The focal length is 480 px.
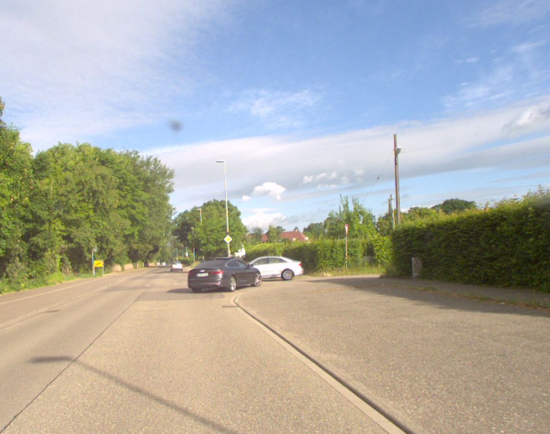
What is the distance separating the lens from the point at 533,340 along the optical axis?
7.77 metres

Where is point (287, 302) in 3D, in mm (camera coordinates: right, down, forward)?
(244, 2569, 14671)

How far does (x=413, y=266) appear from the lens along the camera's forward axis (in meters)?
19.4

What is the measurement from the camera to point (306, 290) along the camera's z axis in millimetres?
17547

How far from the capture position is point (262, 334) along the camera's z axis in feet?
30.8

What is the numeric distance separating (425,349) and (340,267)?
22.9 m

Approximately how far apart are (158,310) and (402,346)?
7.84 meters

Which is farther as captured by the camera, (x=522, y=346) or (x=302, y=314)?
(x=302, y=314)

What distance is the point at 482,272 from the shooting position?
609 inches

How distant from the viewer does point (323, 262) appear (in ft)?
99.5

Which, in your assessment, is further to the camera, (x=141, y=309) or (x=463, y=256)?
(x=463, y=256)

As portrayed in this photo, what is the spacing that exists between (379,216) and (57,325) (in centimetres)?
3675

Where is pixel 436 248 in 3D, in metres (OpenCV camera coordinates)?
(5.13, 1.12, 17.70)

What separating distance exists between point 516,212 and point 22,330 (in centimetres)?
1314

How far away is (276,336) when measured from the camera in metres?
9.04

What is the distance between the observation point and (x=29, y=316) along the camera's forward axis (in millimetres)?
13479

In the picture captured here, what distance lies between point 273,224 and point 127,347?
2519 cm

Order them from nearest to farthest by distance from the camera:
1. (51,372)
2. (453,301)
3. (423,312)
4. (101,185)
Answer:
(51,372) < (423,312) < (453,301) < (101,185)

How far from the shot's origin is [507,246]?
1436cm

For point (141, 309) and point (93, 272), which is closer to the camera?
point (141, 309)

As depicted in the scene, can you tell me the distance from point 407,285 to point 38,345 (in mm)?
11924

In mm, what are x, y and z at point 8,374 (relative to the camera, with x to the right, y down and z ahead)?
(-3786, 2201, 5968)

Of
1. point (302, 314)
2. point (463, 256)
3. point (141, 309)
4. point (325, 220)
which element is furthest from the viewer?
point (325, 220)
